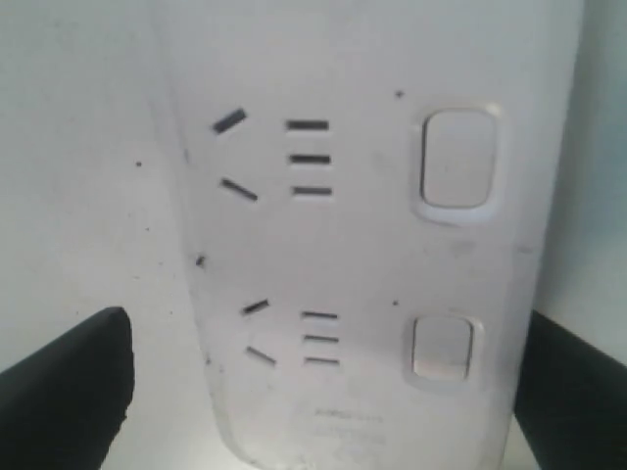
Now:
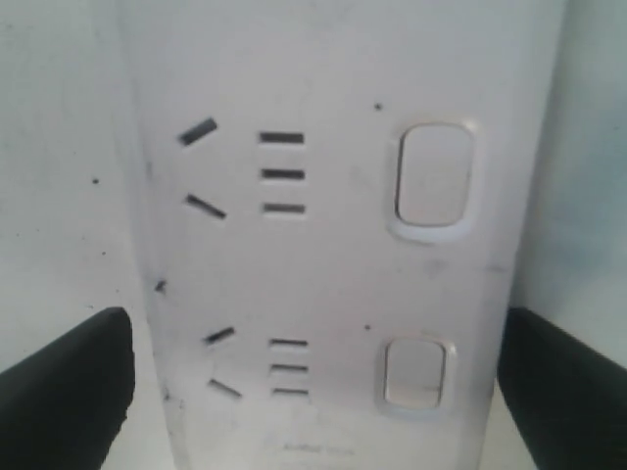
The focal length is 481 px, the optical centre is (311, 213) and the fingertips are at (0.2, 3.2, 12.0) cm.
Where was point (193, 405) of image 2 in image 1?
[232, 370]
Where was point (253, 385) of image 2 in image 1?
[286, 353]
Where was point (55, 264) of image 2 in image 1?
[105, 238]
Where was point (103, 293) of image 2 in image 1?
[148, 266]
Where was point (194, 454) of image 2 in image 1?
[233, 414]
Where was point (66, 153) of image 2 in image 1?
[111, 137]
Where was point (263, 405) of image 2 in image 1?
[296, 373]
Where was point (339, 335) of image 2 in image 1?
[368, 310]
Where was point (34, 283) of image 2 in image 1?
[87, 255]
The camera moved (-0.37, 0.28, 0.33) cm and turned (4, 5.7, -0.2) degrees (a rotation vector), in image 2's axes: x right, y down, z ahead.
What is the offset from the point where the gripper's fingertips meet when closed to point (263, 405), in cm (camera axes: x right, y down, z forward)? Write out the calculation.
Same point in image 1: (296, 373)
Lens distortion: small
Without the rotation = (296, 373) rotated by (-4, -5.7, 0.2) degrees = (246, 413)
Shift in x = 246 - 263 = -17 px
Pixels from centre = 246 - 311 = -65 px
Depth = (focal length × move right - pixels from centre × move ahead) / shift = (481 × (-0.37) - (-65) × 0.33) / (-17) = (-177.97 - (-21.45)) / (-17) = -156.52 / (-17) = 9.2 cm
Right of the camera = (x - centre x) × depth / focal length = (263 - 311) × 9.2 / 481 = -0.9 cm
Down from the camera = (y - centre y) × depth / focal length = (405 - 213) × 9.2 / 481 = 3.7 cm
Offset = (right, down, depth) - fingertips = (-0.9, 3.7, 9.2) - (0.2, 3.2, 12.0) = (-1.1, 0.5, -2.8) cm
Is that point where the fingertips would close? maybe
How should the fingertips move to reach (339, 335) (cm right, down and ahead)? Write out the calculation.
Same point in image 1: (368, 310)
Lens distortion: small
Without the rotation = (368, 310) rotated by (-4, -5.7, 0.2) degrees = (320, 345)
Shift in x = 320 - 339 = -19 px
Pixels from centre = 320 - 311 = 9 px
Depth = (focal length × move right - pixels from centre × move ahead) / shift = (481 × (-0.37) - 9 × 0.33) / (-19) = (-177.97 - 2.97) / (-19) = -180.94 / (-19) = 9.5 cm
Right of the camera = (x - centre x) × depth / focal length = (339 - 311) × 9.5 / 481 = 0.6 cm
Down from the camera = (y - centre y) × depth / focal length = (335 - 213) × 9.5 / 481 = 2.4 cm
Offset = (right, down, depth) - fingertips = (0.6, 2.4, 9.5) - (0.2, 3.2, 12.0) = (0.4, -0.8, -2.5) cm
Is that point where the fingertips would close? maybe
